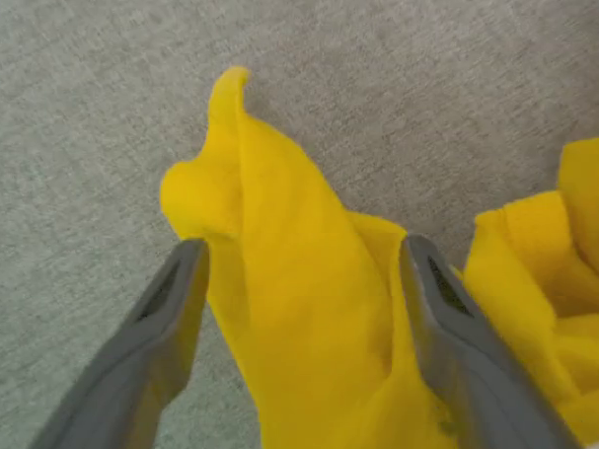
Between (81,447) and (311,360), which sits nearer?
(81,447)

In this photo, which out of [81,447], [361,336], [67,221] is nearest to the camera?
[81,447]

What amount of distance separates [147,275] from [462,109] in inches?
3.64

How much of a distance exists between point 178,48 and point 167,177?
0.040 m

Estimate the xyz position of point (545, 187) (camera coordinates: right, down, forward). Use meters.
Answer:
(0.066, -0.010, 0.129)

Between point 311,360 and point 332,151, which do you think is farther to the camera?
point 332,151

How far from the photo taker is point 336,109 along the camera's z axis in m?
0.129

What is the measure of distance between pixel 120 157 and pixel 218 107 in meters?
0.028

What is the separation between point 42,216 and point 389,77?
95 mm

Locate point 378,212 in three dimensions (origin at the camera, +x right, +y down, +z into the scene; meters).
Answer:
(0.020, -0.003, 0.126)

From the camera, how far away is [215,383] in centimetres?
12.2

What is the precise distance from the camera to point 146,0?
132 mm

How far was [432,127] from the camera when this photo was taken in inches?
5.09

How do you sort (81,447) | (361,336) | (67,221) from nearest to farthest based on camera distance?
(81,447) → (361,336) → (67,221)

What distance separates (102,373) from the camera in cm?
7.4

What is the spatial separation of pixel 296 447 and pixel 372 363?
22 mm

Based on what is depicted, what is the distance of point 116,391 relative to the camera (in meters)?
0.071

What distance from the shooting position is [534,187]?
0.129 metres

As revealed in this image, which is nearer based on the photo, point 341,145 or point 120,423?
point 120,423

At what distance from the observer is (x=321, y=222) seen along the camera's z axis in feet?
0.339

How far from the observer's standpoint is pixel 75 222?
0.404 feet

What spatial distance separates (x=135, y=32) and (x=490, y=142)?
0.101 meters

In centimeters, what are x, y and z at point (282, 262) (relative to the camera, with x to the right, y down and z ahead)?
(-0.4, 0.8, 10.2)
